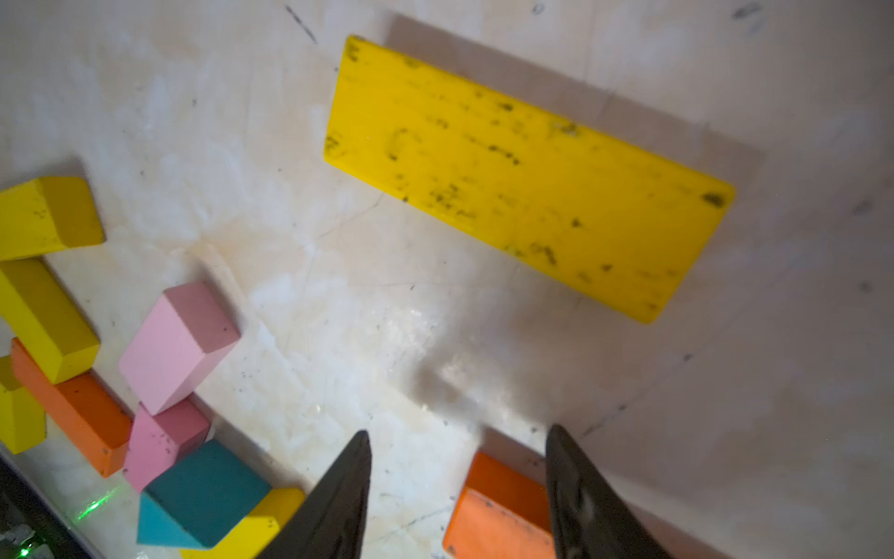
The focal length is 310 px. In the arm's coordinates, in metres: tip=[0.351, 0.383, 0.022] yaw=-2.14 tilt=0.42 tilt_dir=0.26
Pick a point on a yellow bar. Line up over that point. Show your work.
Yellow bar: at (527, 178)
Where the gripper would land: (461, 428)
Gap right in the image ~ 0.020 m
Gap up in the image ~ 0.075 m
Image right, in the arm's axes = (cos(yaw), sin(yaw)) = (cos(-2.14), sin(-2.14)) = (-0.539, -0.842)
Image up, in the arm's axes = (-sin(yaw), cos(yaw)) = (0.842, -0.539)
Move = gap right * image right + gap up * image up = 0.020 * (-0.539, -0.842) + 0.075 * (0.842, -0.539) = (0.052, -0.057) m
Goal = tip + move = (0.351, 0.383) + (0.052, -0.057) = (0.403, 0.326) m
Distance to move = sqrt(0.052**2 + (-0.057)**2) = 0.077 m
Lined up already (within 0.02 m)? 0.077 >= 0.02, so no
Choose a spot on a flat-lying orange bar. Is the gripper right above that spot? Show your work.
Flat-lying orange bar: at (498, 508)
Where the gripper would land: (461, 428)
Gap right in the image ~ 0.015 m
Gap up in the image ~ -0.013 m
Image right, in the arm's axes = (cos(yaw), sin(yaw)) = (cos(-2.14), sin(-2.14)) = (-0.539, -0.842)
Image up, in the arm's axes = (-sin(yaw), cos(yaw)) = (0.842, -0.539)
Move = gap right * image right + gap up * image up = 0.015 * (-0.539, -0.842) + (-0.013) * (0.842, -0.539) = (-0.019, -0.006) m
Goal = tip + move = (0.351, 0.383) + (-0.019, -0.006) = (0.332, 0.377) m
Distance to move = sqrt((-0.019)**2 + (-0.006)**2) = 0.01992 m
Lined up (within 0.02 m)? 0.01992 < 0.02, so yes
